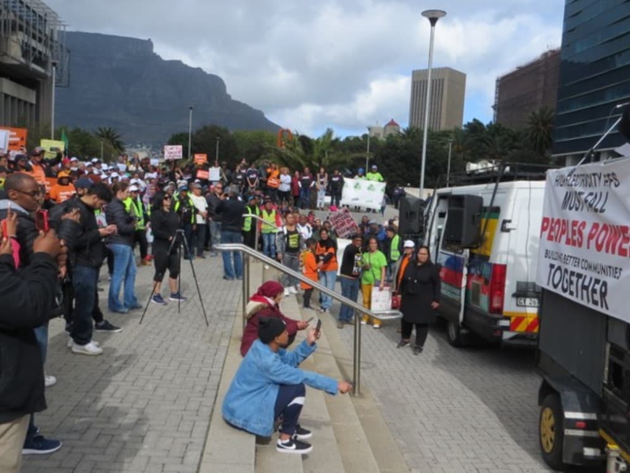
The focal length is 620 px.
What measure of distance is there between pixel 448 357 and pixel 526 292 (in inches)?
81.0

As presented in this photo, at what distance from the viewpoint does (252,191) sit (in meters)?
20.9

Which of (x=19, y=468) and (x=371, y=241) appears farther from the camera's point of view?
(x=371, y=241)

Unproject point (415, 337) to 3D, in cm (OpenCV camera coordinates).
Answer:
(177, 180, 1109)

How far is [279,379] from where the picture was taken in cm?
488

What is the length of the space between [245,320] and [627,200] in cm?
465

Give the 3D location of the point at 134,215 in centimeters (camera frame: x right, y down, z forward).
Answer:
(-341, -40, 1173)

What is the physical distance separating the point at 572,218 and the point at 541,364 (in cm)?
165

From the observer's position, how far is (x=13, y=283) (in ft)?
8.01

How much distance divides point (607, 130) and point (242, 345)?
4.35 metres

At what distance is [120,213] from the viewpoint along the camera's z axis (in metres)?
8.62

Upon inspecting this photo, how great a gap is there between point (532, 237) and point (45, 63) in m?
59.9

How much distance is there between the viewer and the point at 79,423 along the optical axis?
5.01 metres

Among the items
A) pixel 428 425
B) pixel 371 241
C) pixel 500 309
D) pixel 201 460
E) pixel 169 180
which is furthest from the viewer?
pixel 169 180

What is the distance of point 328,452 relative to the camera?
5.30 m

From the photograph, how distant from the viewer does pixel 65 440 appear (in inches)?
183

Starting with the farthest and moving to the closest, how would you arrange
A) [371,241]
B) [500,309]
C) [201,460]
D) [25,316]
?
[371,241]
[500,309]
[201,460]
[25,316]

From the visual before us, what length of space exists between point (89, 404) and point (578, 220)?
4.53 m

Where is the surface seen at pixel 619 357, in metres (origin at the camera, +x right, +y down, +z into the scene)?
(2.29, 0.91, 4.73)

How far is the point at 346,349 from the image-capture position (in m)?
9.92

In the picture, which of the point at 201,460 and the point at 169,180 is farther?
the point at 169,180

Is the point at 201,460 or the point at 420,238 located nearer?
the point at 201,460

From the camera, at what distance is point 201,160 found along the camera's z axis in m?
29.9
